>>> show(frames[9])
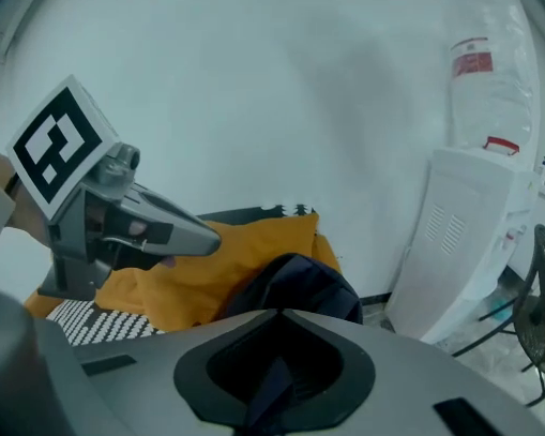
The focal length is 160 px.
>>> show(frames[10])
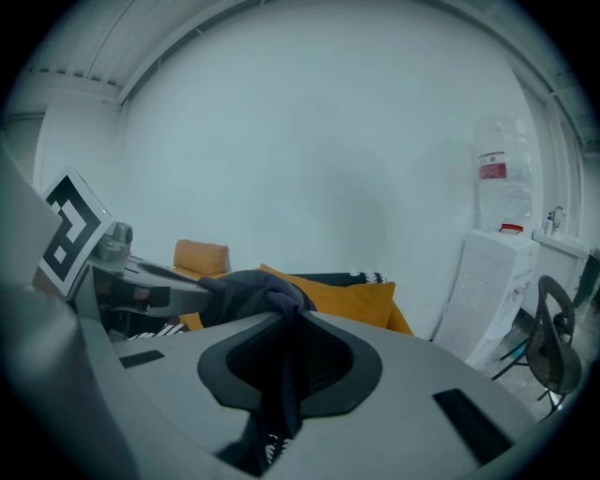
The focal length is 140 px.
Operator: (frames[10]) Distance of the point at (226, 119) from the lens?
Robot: ~21.3 inches
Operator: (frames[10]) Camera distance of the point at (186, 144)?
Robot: ~24.0 inches
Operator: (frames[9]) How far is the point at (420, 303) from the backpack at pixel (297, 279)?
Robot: ~23.4 inches
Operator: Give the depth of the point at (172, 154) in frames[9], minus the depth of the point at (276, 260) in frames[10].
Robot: -7.6 inches
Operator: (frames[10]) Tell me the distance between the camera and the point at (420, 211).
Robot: ~19.0 inches
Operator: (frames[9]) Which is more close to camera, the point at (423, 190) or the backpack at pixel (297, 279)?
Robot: the backpack at pixel (297, 279)
